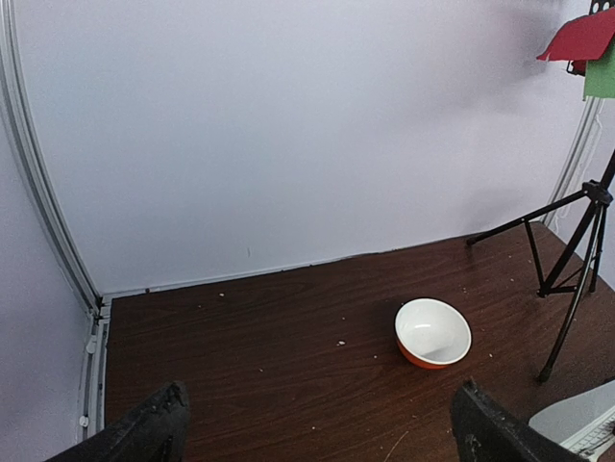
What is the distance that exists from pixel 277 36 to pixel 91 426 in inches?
23.55

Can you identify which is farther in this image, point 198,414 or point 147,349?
point 147,349

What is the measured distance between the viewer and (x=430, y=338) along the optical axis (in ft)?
1.519

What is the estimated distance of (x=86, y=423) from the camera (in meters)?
0.340

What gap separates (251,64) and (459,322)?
470 mm

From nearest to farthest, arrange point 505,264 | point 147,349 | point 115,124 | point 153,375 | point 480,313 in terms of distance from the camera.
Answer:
point 115,124
point 153,375
point 147,349
point 480,313
point 505,264

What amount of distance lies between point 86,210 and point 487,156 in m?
0.751

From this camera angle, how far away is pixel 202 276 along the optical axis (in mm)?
551

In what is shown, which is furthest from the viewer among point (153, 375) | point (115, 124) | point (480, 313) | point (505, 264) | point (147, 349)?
point (505, 264)

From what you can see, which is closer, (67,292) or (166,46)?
(166,46)

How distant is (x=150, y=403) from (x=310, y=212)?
0.481m

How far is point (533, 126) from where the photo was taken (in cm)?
60.0

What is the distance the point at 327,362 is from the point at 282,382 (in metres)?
0.071

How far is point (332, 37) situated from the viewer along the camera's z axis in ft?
1.253

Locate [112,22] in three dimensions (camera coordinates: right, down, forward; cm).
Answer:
(-24.7, -26.4, 27.7)

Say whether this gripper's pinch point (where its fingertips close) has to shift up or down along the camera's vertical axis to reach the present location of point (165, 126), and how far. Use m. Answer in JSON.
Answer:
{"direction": "up", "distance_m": 0.205}

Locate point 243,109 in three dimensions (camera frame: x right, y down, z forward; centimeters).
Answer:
(-9.9, -17.8, 40.8)

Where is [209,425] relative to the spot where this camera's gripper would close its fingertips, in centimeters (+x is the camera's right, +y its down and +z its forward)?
(-13.7, 18.1, 25.3)

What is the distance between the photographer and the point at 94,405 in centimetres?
35.5

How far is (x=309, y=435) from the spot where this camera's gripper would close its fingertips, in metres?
0.321

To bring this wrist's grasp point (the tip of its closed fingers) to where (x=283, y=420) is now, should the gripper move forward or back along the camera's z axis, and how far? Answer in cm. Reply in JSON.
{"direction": "forward", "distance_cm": 27.3}

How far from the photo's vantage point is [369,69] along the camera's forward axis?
0.426 meters

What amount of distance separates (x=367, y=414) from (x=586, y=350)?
0.466 meters

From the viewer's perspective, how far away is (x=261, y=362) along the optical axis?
1.418ft

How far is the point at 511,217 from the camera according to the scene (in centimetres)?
76.6

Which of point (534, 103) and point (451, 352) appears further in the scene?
point (534, 103)

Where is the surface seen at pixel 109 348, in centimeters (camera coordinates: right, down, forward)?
(-32.0, 16.7, 40.9)
